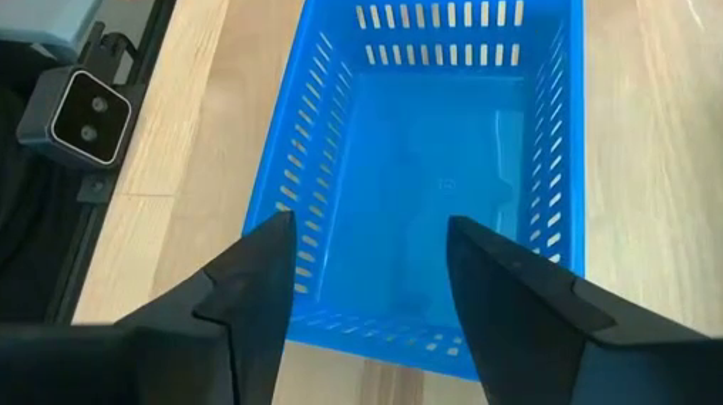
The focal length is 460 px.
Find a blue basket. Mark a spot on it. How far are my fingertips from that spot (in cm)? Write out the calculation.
Where the fingertips would meet: at (375, 226), depth ≈ 10.9 cm
Blue basket: at (426, 127), depth ≈ 22.6 cm
Ahead = object depth - fingertip depth = 22.6 - 10.9 = 11.7 cm
Right of the fingertips ≈ 3.6 cm
Down from the fingertips ≈ -2.9 cm
Distance = sqrt(ahead^2 + right^2 + down^2) = sqrt(11.7^2 + 3.6^2 + (-2.9)^2) = 12.6 cm
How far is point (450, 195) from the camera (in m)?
0.209
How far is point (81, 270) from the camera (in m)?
0.254
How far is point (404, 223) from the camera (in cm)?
21.0
